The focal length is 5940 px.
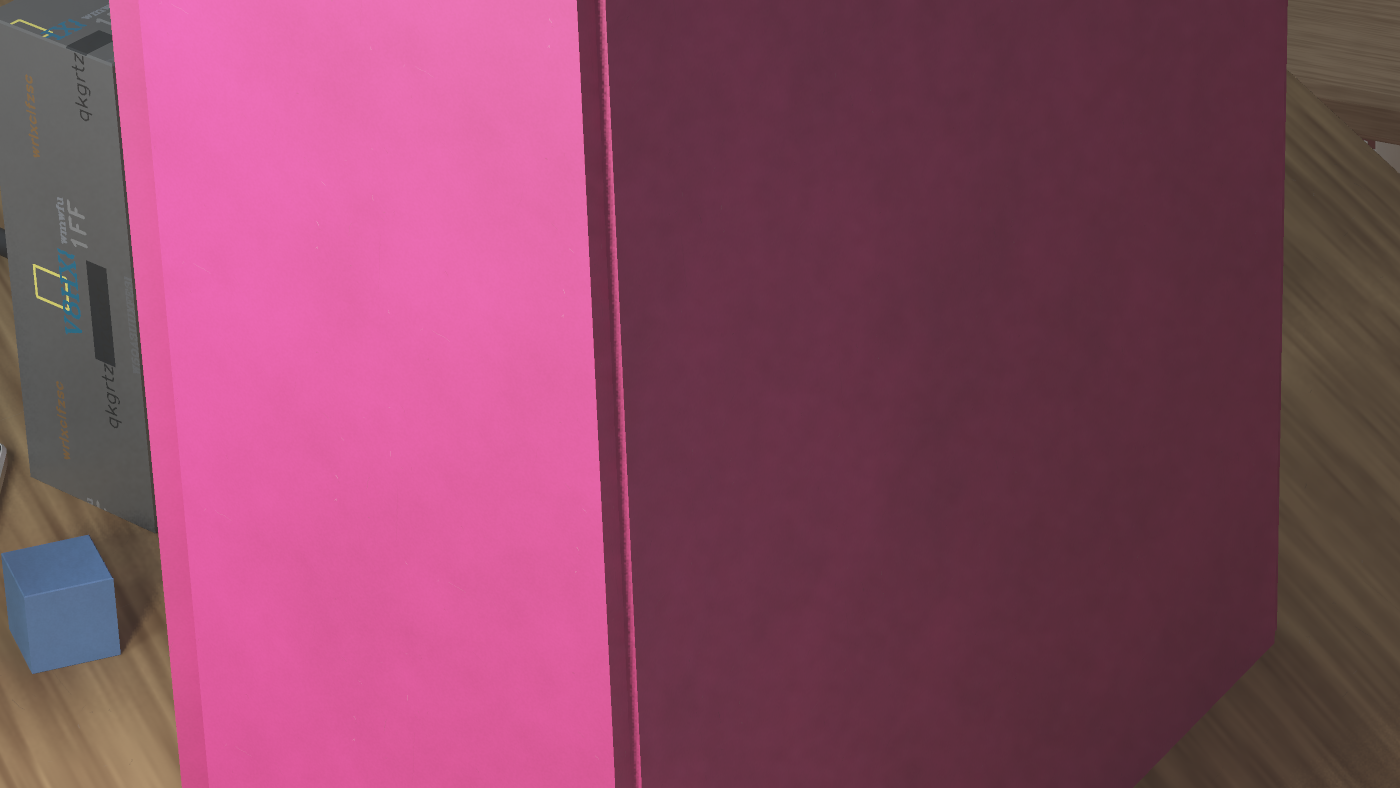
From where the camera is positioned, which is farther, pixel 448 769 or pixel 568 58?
pixel 448 769

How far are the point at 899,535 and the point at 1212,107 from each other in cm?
21.5

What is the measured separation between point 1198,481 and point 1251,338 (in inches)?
2.11

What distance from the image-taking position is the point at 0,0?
262.0 centimetres

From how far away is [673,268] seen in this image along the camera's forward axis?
1.681m

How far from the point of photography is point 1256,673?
2.111m

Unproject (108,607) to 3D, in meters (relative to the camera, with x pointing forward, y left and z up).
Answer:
(2.135, 0.213, -0.077)

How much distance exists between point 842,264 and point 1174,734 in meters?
0.361

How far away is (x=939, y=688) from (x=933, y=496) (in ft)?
0.238

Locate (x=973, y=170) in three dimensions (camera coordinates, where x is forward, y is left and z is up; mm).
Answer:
(1829, -84, 69)

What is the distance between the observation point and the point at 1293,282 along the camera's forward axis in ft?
7.737

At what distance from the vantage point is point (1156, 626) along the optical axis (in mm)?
2034

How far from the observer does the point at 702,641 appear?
1751 mm

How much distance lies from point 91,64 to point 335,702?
420 mm

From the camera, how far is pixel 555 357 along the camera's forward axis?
167.0cm

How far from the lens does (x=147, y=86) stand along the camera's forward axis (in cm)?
170.9

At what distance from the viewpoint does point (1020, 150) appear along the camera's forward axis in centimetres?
185.4

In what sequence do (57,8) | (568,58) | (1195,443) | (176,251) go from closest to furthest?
(568,58) → (176,251) → (1195,443) → (57,8)

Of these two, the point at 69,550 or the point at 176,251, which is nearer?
the point at 176,251

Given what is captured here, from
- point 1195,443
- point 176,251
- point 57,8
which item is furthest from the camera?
point 57,8

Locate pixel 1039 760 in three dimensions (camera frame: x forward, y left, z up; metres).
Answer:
(1.978, -0.113, -0.122)

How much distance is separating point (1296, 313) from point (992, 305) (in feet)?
1.620
